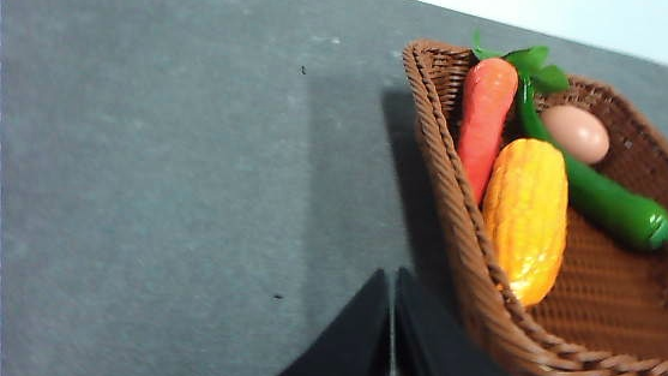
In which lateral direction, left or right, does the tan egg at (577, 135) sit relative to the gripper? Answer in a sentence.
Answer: That's right.
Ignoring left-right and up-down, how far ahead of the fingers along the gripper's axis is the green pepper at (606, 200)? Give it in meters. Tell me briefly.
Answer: Approximately 0.223 meters.
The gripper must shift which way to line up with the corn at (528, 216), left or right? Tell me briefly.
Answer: Looks like right.
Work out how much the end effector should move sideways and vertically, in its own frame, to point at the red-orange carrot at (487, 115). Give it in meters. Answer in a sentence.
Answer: It's 0.064 meters right and 0.037 meters down.
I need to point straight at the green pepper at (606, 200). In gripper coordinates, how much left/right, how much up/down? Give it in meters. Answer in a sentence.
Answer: It's 0.140 meters right and 0.085 meters down in the gripper's frame.
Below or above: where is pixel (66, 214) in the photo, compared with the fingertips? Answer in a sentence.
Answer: Pixel (66, 214) appears above the fingertips in the photo.
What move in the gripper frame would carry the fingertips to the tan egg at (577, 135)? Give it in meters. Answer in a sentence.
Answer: The hand-frame displacement from the fingertips to the tan egg at (577, 135) is 0.140 meters right, 0.063 meters down and 0.291 meters forward.
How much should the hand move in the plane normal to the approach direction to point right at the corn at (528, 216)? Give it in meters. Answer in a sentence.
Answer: In the gripper's own frame, pointing the fingers straight at the corn at (528, 216) calls for a shift of 0.069 meters right and 0.059 meters down.
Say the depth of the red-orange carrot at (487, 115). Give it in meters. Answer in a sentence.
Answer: I'd say 0.375 meters.
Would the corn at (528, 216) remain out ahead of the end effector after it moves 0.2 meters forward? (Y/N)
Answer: N
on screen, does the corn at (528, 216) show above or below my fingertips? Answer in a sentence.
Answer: In the image, the corn at (528, 216) is above the fingertips.
